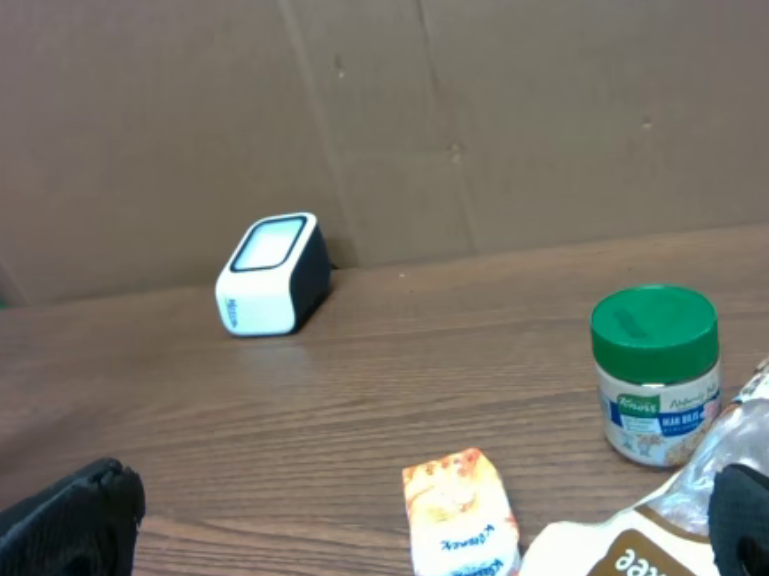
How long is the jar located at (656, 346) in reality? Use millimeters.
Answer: 102 mm
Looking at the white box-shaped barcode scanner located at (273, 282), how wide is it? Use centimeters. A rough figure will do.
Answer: 12 cm
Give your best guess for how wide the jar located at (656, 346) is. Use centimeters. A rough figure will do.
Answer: 6 cm
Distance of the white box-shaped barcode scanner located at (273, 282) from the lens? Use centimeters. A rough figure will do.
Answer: 57 cm
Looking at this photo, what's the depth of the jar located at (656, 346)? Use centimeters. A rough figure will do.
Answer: 29 cm
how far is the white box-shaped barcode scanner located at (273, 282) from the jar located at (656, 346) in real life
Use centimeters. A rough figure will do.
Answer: 39 cm
